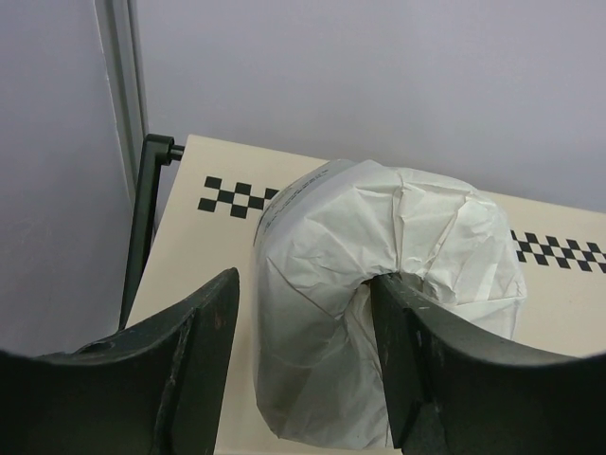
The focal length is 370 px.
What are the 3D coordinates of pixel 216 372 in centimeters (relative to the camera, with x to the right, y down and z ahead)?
(-2.8, 4.3, 11.1)

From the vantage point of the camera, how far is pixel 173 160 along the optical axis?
1.090 feet

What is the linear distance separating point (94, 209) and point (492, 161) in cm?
53.5

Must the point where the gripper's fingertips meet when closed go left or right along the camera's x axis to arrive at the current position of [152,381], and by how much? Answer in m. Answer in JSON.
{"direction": "left", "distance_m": 0.027}

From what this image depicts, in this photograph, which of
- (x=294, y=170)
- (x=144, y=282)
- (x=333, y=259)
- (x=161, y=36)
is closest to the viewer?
(x=333, y=259)

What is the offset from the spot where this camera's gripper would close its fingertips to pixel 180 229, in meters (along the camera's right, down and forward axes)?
(-0.091, -0.018, 0.118)

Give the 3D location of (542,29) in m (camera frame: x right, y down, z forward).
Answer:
(0.235, -0.200, 0.369)

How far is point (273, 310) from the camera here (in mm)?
126

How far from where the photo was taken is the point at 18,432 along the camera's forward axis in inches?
1.60

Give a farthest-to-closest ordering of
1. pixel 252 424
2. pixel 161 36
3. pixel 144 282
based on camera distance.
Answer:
pixel 161 36 → pixel 144 282 → pixel 252 424

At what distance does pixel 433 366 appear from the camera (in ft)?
0.25

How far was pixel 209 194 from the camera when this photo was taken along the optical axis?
293 mm

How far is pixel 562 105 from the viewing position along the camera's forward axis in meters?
0.42

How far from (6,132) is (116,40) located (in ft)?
0.55

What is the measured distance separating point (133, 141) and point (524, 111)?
507 millimetres

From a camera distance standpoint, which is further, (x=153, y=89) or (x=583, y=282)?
(x=153, y=89)

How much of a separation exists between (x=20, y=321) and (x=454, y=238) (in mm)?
462

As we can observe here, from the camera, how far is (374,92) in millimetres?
438

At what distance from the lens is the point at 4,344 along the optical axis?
381 millimetres

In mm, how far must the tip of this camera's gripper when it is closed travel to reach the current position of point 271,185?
179

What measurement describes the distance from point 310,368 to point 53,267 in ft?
1.41

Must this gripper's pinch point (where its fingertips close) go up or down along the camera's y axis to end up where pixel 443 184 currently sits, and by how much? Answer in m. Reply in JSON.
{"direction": "up", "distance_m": 0.035}

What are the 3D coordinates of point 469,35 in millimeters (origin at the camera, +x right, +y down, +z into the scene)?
(167, -201, 381)

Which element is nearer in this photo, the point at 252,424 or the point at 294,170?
the point at 252,424

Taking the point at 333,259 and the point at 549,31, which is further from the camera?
the point at 549,31

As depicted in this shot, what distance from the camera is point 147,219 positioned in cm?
32.0

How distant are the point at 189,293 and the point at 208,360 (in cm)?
14.5
